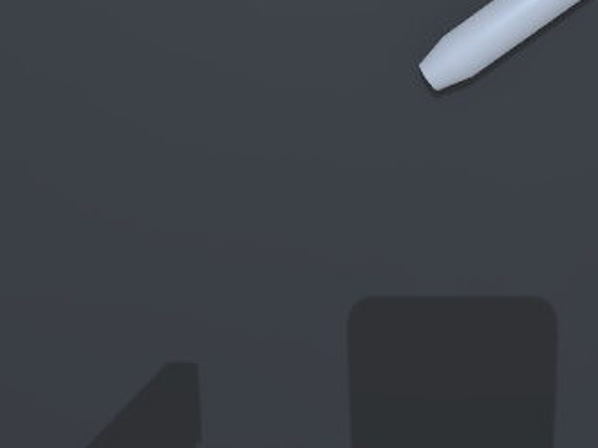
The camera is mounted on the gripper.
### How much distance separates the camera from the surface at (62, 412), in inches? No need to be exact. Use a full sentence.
From where the picture was taken, the surface at (62, 412) is about 10 in away.

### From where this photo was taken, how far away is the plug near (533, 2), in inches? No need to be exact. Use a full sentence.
The camera sees the plug near (533, 2) at a depth of 8 in.

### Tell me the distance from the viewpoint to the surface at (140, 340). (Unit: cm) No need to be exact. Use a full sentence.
Seen from the camera, the surface at (140, 340) lies at a depth of 25 cm.

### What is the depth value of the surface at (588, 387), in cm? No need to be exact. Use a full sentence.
Looking through the camera, the surface at (588, 387) is about 24 cm away.

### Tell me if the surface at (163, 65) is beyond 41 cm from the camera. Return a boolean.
False

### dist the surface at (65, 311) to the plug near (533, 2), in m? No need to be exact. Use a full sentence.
The 3D distance between the surface at (65, 311) and the plug near (533, 2) comes to 0.12 m.

